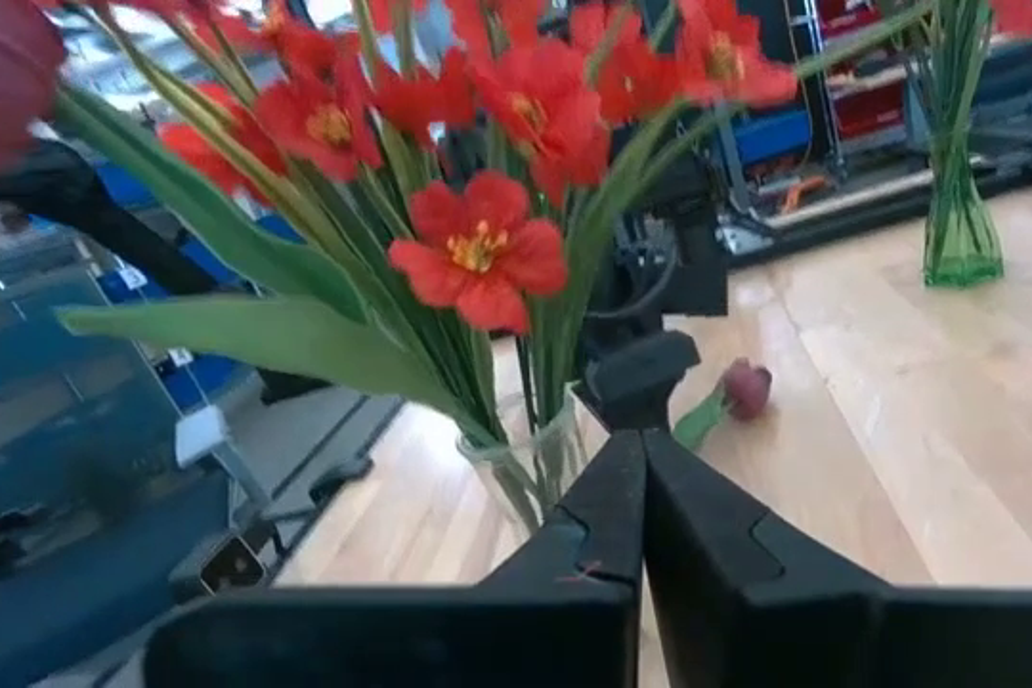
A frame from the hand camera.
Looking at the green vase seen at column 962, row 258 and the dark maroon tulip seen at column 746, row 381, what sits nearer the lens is the dark maroon tulip.
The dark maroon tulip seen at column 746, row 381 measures 4 cm across.
